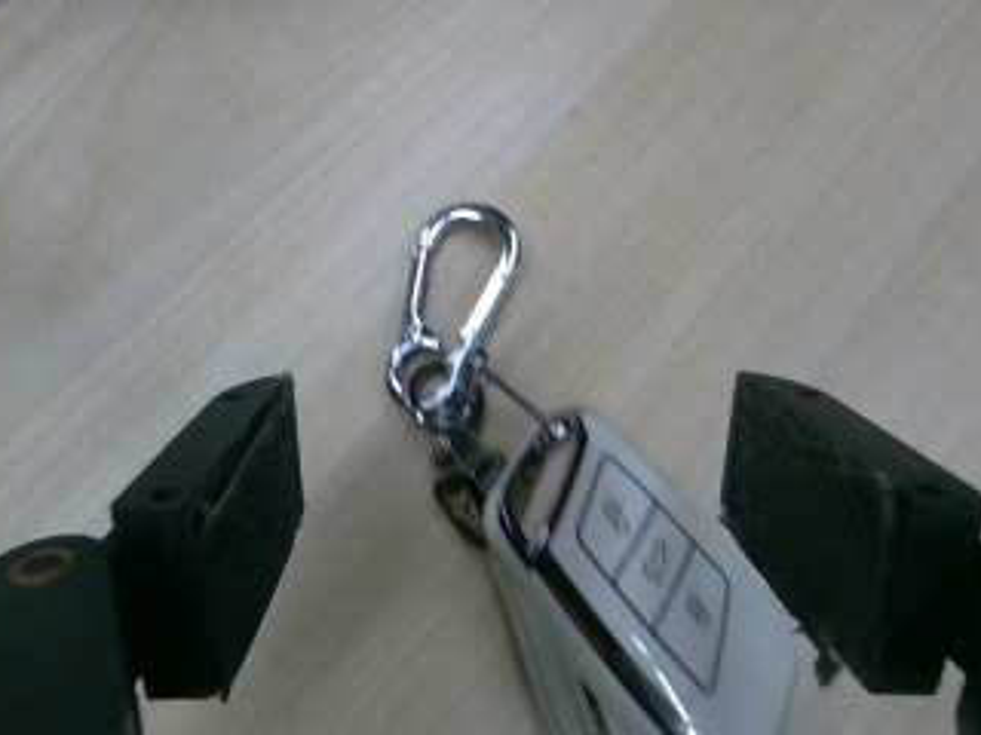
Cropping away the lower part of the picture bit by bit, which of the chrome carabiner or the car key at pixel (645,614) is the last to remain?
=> the chrome carabiner
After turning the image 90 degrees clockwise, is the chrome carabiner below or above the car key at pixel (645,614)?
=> above
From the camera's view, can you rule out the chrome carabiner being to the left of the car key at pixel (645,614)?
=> no
